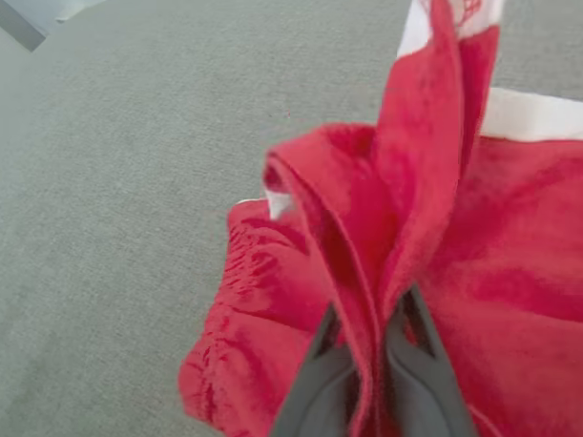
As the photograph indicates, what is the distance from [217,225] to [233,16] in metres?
0.201

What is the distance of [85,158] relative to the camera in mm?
353

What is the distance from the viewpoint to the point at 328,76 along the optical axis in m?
0.282

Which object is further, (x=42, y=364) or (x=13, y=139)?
(x=13, y=139)

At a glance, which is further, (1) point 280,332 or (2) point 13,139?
(2) point 13,139

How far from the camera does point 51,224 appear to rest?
331mm

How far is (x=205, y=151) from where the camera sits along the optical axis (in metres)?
0.295

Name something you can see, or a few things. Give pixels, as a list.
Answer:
- shorts (563, 256)

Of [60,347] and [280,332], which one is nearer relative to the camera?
[280,332]

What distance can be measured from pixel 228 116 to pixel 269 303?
0.167 m

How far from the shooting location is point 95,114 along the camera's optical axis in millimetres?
381

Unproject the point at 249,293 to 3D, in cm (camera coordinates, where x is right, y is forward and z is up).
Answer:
(-1.4, 17.2, -2.6)

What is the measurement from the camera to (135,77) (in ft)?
1.263

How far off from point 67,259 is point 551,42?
0.983 ft

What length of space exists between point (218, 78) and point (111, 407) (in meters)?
0.208

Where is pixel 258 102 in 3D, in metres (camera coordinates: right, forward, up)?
(-0.020, 0.297, 0.071)

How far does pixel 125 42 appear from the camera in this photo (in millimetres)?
433

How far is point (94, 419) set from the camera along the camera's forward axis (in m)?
0.240
